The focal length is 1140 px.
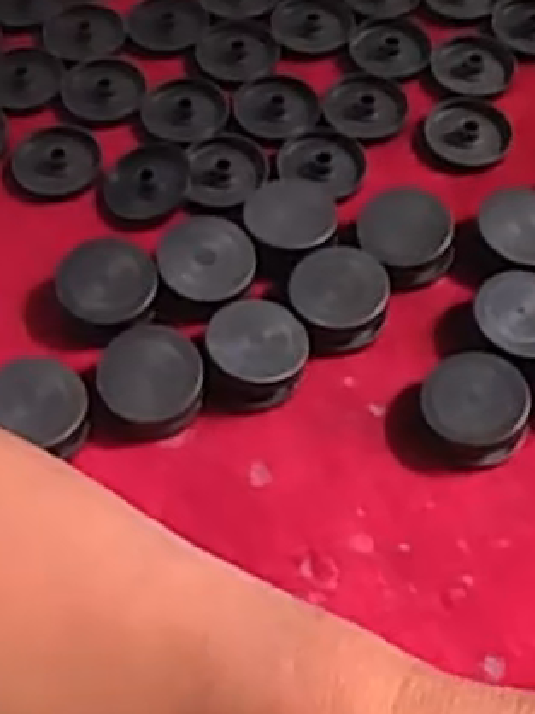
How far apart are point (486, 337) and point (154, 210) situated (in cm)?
12.8

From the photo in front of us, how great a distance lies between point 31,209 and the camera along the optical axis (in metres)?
0.419

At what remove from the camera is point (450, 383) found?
1.193 feet

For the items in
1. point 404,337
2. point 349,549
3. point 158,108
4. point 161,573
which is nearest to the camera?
point 161,573

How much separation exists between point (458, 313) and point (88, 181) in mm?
145

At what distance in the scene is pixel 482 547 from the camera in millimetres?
353

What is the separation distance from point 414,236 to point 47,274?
130mm

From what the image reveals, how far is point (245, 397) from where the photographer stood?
0.370 m

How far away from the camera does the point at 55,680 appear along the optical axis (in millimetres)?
281

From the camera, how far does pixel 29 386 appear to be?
363mm

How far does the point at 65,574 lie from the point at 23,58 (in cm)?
24.6

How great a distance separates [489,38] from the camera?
0.451 m

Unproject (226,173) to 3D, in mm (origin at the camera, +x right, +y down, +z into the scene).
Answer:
(-15, -68, 420)

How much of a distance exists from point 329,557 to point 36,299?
0.136m

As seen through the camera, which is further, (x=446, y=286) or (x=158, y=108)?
(x=158, y=108)

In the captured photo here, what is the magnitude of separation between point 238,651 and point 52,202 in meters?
0.206

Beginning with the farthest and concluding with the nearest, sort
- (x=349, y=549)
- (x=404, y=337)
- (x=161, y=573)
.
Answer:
(x=404, y=337) > (x=349, y=549) > (x=161, y=573)

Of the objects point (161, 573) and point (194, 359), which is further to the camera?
point (194, 359)

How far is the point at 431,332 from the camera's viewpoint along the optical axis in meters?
0.388

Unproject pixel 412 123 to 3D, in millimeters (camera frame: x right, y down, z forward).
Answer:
(56, -90, 432)

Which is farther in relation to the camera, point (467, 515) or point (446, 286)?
point (446, 286)

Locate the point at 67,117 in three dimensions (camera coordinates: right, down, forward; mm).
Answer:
(-78, -93, 437)

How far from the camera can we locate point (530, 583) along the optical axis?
34.7 cm
